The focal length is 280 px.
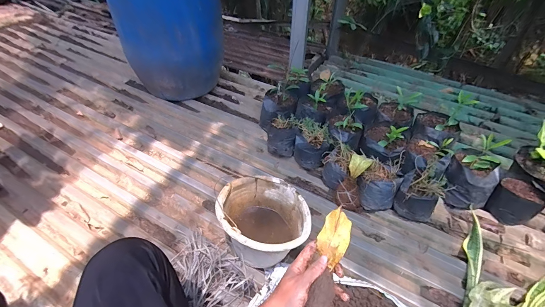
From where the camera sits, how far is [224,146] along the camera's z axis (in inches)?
45.40

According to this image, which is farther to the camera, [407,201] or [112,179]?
[112,179]

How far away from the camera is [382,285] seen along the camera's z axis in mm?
755

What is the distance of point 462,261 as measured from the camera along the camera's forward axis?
0.812 meters

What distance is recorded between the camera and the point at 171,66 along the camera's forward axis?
120.6cm

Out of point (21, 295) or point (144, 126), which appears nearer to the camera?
point (21, 295)

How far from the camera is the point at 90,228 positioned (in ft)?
2.813

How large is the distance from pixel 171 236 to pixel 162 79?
0.730m

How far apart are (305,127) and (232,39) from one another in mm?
1099

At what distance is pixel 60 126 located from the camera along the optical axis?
3.844 feet

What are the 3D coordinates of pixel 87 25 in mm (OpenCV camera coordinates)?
(-1361, -943, 2077)

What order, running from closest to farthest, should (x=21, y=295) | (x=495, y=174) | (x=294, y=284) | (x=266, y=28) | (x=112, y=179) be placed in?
(x=294, y=284) → (x=21, y=295) → (x=495, y=174) → (x=112, y=179) → (x=266, y=28)

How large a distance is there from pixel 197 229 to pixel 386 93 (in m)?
1.130

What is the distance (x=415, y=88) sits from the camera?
1.455 metres

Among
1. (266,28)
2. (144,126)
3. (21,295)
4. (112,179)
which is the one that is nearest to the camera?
(21,295)

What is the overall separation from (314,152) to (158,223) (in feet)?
1.871

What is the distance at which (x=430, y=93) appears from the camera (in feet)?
4.733

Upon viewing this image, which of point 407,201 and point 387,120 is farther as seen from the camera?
point 387,120

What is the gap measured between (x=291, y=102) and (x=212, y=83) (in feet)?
1.456

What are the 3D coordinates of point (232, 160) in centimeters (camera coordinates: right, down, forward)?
(-15.1, 2.6, 107.7)

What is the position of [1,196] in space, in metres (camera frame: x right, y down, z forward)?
(-0.898, 0.143, 0.933)

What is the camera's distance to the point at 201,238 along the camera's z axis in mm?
837

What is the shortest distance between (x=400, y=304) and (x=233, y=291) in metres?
0.400
